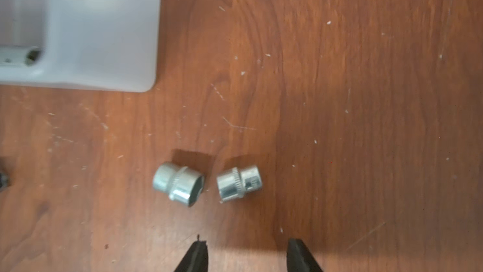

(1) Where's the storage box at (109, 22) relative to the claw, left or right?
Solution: Left.
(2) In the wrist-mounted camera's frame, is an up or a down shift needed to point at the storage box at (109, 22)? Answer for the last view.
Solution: Up.
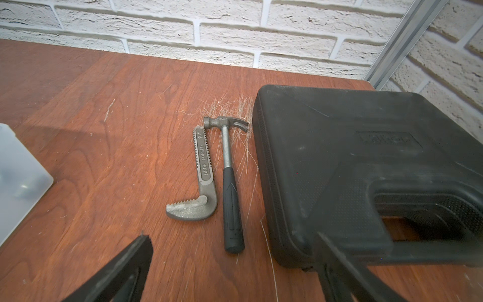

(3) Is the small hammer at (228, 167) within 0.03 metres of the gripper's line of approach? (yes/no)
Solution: Yes.
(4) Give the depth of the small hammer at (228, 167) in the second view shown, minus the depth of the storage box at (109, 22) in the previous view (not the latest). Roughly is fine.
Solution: 0.11 metres.
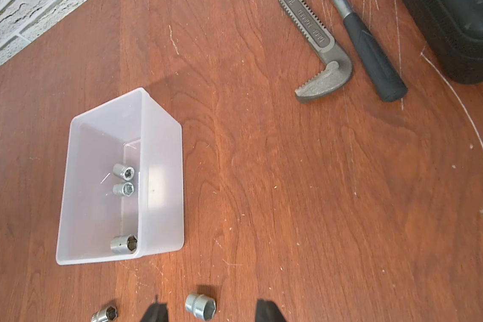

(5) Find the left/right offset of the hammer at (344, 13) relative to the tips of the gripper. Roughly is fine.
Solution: 0.11 metres to the right.
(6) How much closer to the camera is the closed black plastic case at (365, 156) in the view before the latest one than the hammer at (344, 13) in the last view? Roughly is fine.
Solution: 0.09 metres.
